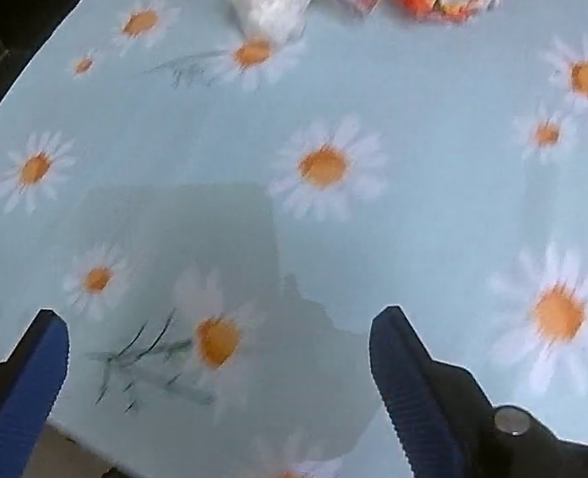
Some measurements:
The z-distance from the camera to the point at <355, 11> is 299 mm.
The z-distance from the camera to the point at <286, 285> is 233 mm.
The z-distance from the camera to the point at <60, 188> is 290 mm.
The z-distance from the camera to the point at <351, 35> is 294 mm.
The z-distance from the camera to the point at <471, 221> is 227 mm.
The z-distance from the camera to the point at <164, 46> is 327 mm.
